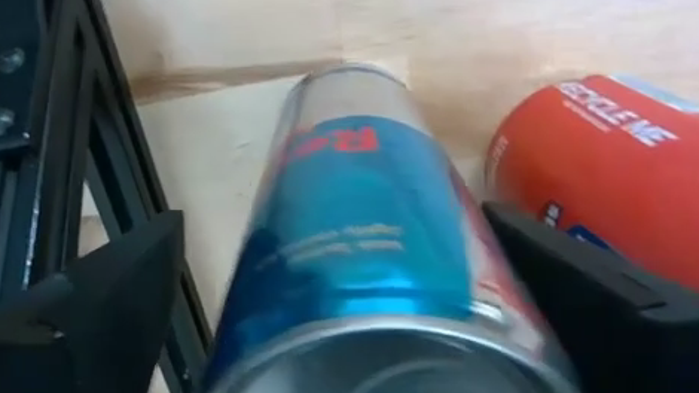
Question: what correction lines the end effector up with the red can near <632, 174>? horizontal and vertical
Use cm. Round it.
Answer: 7 centimetres right and 1 centimetre up, roughly.

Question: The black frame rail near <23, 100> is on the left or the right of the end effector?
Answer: Should be left.

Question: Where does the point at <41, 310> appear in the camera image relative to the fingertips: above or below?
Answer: The point at <41, 310> appears below the fingertips in the camera image.

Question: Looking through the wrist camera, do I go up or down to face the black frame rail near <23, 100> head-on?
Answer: Looks like up.

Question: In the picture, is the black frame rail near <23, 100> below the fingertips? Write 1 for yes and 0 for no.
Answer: 0.

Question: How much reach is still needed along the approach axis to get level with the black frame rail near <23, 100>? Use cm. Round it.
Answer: 4 centimetres ahead.

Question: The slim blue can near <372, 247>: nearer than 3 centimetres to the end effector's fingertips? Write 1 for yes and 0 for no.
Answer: 0

